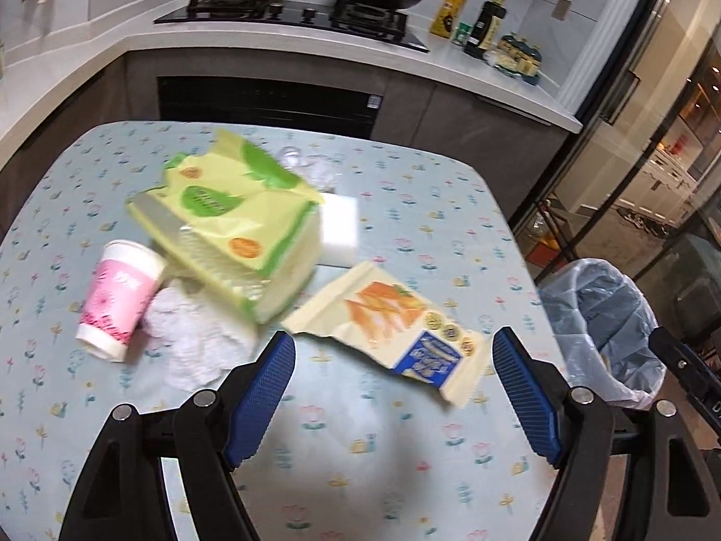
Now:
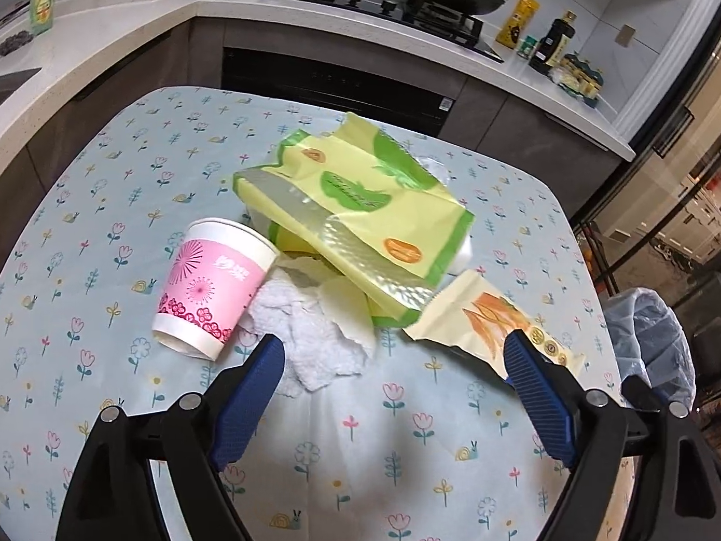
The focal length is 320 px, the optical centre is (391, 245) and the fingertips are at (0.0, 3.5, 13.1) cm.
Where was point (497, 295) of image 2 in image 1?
[391, 283]
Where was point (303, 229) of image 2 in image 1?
[166, 240]
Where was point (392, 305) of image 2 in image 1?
[232, 298]
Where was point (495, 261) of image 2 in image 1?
[397, 249]
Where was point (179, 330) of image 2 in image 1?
[92, 337]
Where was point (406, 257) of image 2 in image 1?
[248, 253]
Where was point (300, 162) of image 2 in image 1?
[171, 182]
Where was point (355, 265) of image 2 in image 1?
[201, 266]
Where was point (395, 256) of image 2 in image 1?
[238, 253]
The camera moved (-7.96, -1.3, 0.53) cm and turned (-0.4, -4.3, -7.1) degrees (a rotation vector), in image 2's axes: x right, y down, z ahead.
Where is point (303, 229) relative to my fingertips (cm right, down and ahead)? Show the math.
In image 1: (166, 240)
Lens distortion: too large to triangulate
Depth by eye: about 16.9 cm
Right of the camera: about -4.8 cm
Down from the camera: about -0.9 cm
Offset = (right, down, depth) - fingertips = (-4.8, -0.9, 16.9) - (0.0, 3.5, 13.1) = (-4.8, -4.4, 3.8) cm
Would the fingertips close on that exact spot? no
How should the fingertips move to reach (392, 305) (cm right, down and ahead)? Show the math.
In image 1: (232, 298)
Lens distortion: too large to triangulate
Depth by eye: about 16.4 cm
Right of the camera = (x - centre x) * depth / focal length = (392 - 391) * 16.4 / 320 = 0.1 cm
Down from the camera = (y - centre y) * depth / focal length = (305 - 245) * 16.4 / 320 = 3.1 cm
Offset = (right, down, depth) - fingertips = (0.1, 3.1, 16.4) - (0.0, 3.5, 13.1) = (0.1, -0.4, 3.3) cm
Would the fingertips close on that exact spot? no
